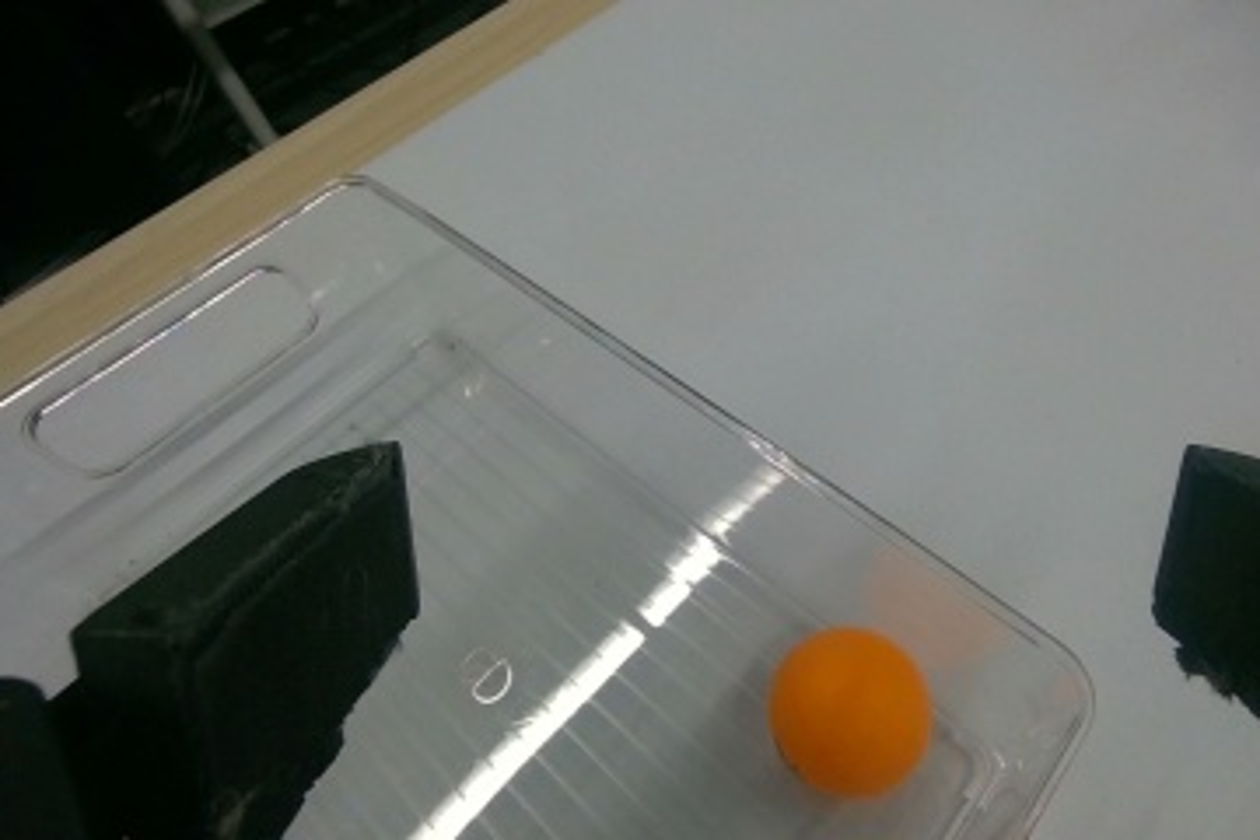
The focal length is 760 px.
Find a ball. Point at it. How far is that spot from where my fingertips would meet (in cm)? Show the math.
Where the fingertips would meet: pixel (782, 470), depth: about 11.4 cm
Ball: pixel (852, 712), depth: about 18.0 cm
Ahead = object depth - fingertip depth = 18.0 - 11.4 = 6.6 cm
Right of the fingertips: about 2.2 cm
Down from the fingertips: about 6.2 cm
Straight-line distance = sqrt(ahead^2 + right^2 + down^2) = sqrt(6.6^2 + 2.2^2 + 6.2^2) = 9.3 cm
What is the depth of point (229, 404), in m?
0.307
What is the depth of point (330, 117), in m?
0.464
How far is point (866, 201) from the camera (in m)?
0.337
